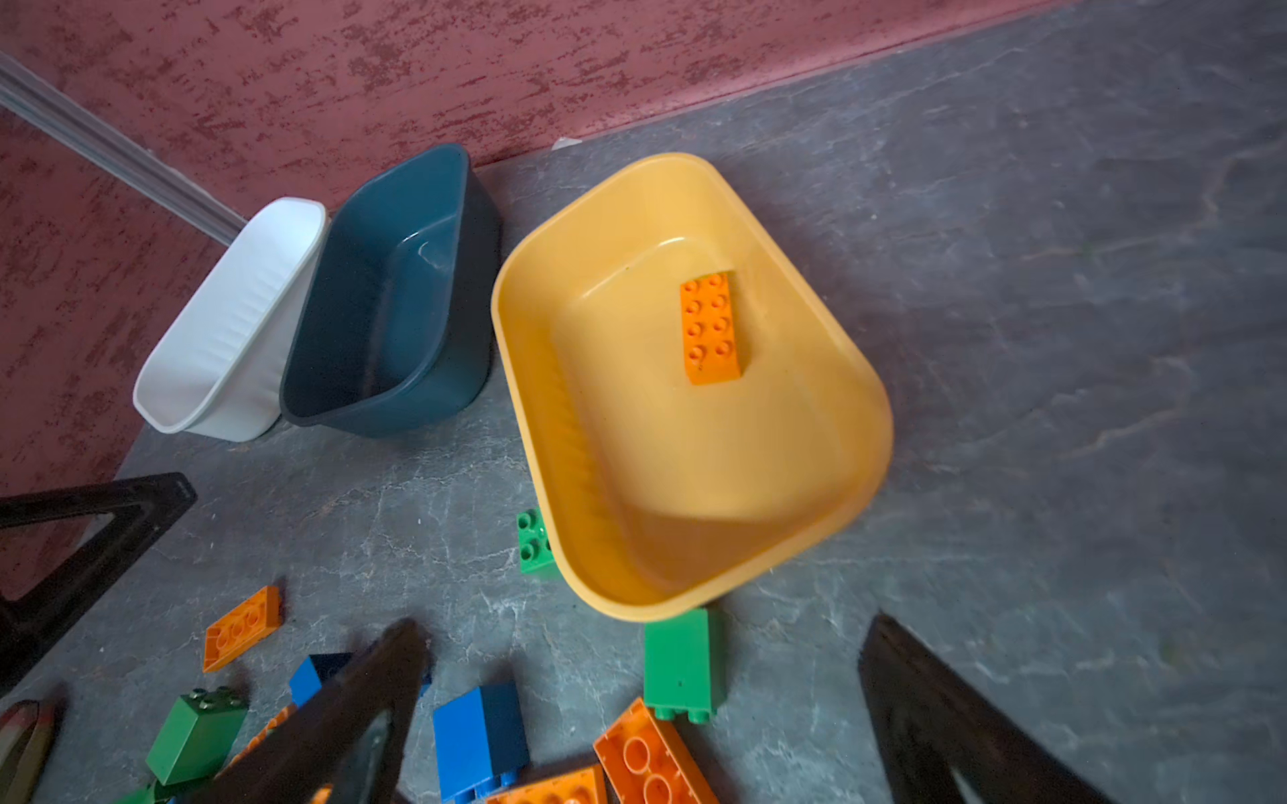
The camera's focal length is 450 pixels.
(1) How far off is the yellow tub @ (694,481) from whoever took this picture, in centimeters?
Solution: 26.6 centimeters
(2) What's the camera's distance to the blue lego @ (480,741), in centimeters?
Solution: 22.6 centimeters
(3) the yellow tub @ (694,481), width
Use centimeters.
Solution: 16.0 centimeters
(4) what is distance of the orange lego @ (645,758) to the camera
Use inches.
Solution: 8.3 inches
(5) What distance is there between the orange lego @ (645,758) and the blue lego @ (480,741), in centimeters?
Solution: 8.4 centimeters
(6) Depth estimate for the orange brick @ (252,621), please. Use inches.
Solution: 13.6 inches
